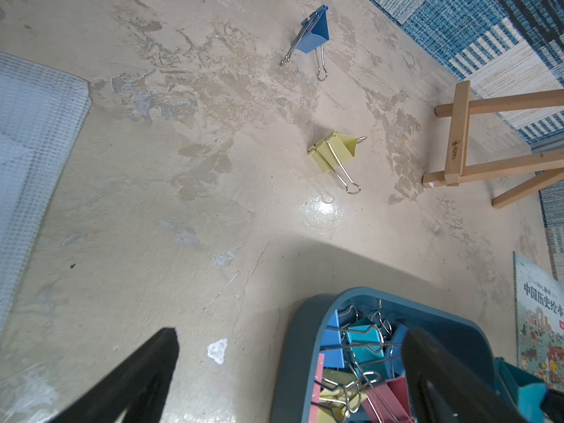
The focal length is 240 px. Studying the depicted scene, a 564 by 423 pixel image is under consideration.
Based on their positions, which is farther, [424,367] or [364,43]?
[364,43]

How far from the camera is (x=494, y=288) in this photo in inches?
15.67

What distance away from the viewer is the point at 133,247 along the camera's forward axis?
7.28 inches

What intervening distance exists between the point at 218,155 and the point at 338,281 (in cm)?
17.4

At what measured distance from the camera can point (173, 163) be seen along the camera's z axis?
0.208 meters

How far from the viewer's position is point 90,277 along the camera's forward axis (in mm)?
171

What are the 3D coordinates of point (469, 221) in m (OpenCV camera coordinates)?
(0.331, 0.017, 0.402)

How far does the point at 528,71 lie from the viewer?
1.570 feet

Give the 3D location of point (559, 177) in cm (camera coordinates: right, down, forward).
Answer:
(42.6, -4.9, 34.2)

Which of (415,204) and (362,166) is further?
(415,204)

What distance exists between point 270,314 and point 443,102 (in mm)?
493

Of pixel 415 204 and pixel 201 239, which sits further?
pixel 415 204

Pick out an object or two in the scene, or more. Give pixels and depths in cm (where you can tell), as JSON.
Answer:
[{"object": "yellow clip", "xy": [333, 155], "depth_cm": 26.1}, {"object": "blue clip", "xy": [313, 31]}, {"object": "worktop", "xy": [148, 220], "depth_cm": 19.3}]

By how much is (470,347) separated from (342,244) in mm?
180

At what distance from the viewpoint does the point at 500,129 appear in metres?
0.555

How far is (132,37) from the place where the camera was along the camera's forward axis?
21.3 cm

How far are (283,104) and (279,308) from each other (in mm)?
206

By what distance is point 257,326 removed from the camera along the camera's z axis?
21.3 cm
